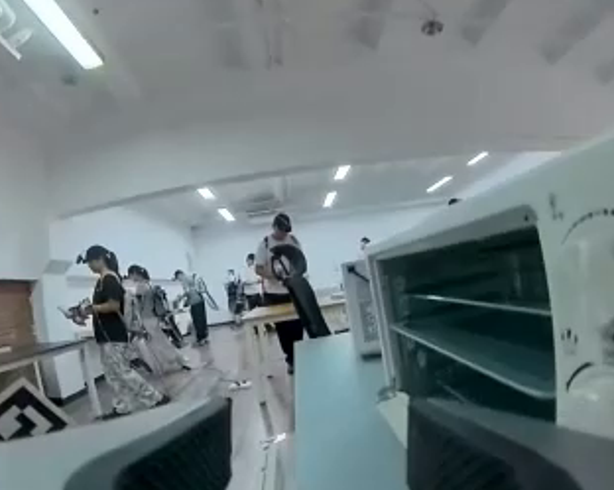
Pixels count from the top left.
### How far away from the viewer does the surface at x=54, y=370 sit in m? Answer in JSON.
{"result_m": 2.45}

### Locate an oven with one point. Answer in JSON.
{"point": [553, 288]}

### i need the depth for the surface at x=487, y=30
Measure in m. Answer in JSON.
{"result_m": 2.86}

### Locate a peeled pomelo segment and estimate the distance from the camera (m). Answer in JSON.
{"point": null, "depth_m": null}

